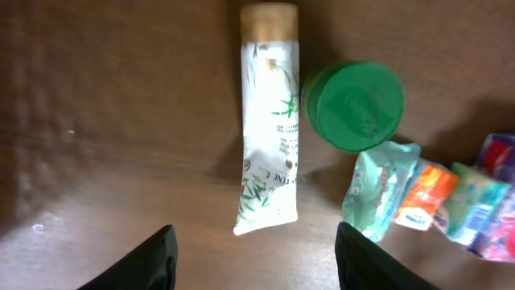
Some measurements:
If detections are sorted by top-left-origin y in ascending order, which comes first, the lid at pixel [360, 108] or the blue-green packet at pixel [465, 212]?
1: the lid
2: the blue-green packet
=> 1
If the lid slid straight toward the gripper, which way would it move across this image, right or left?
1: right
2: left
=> 2
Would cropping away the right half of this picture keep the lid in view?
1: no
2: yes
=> 1
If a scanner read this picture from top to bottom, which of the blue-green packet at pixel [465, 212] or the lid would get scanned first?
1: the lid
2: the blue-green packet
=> 1
